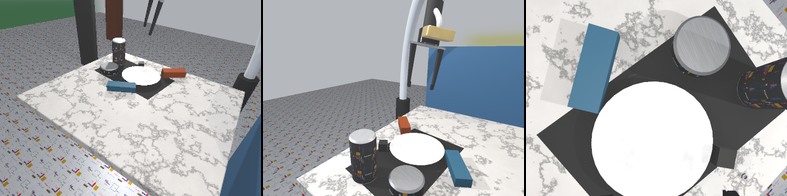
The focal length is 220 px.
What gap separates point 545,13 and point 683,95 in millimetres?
225

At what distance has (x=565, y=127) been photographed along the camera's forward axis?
0.332m

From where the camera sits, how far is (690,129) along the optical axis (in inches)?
13.24

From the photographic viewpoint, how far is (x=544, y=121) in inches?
13.05

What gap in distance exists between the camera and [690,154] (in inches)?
13.15

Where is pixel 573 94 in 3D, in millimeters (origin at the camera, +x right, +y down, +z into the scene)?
(-109, -4, 311)

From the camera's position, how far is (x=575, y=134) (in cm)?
33.3

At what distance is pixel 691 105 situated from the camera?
0.331m

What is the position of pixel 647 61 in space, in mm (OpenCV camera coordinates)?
(-13, -55, 344)

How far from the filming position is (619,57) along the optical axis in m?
0.342

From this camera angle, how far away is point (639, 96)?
32.9 centimetres

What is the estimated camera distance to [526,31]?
1.100 feet

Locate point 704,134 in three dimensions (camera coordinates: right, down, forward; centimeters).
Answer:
(7.3, 5.6, 33.1)
